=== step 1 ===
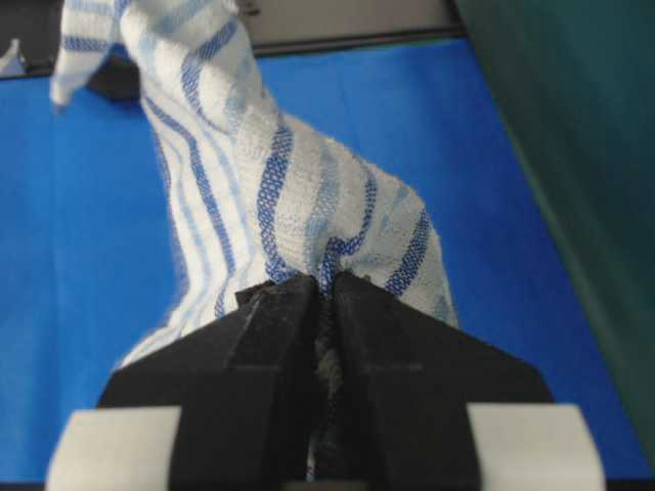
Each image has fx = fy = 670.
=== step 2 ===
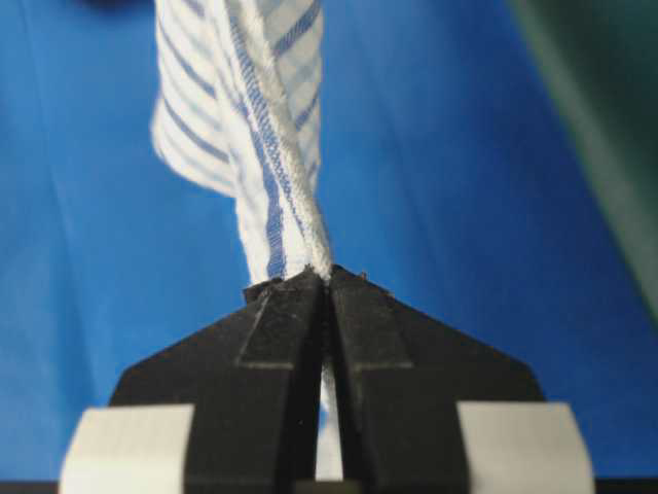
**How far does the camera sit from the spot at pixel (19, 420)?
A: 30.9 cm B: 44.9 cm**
B

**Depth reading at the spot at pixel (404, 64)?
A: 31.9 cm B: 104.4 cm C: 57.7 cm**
C

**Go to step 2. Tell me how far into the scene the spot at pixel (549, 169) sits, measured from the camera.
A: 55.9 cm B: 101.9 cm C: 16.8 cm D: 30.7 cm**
A

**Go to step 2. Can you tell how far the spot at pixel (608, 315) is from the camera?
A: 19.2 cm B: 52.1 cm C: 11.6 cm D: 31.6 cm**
B

